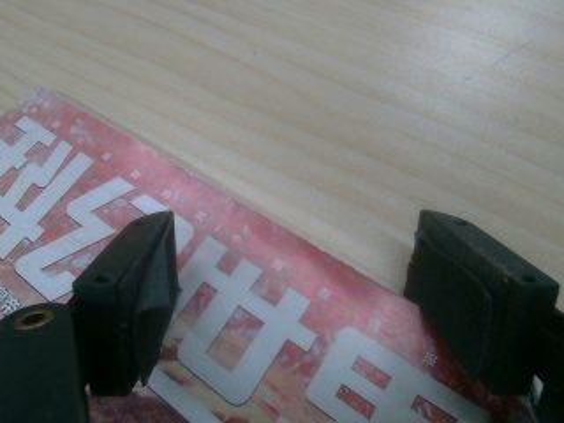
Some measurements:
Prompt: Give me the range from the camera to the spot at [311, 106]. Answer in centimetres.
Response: Around 13.6 centimetres

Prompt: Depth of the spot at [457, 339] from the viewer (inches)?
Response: Around 3.0 inches

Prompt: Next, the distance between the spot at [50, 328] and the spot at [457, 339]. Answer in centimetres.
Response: Around 7.3 centimetres

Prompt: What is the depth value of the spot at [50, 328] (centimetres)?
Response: Around 5.8 centimetres

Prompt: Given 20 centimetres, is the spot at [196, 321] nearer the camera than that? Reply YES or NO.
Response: YES

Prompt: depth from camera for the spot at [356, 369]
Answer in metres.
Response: Around 0.092 metres

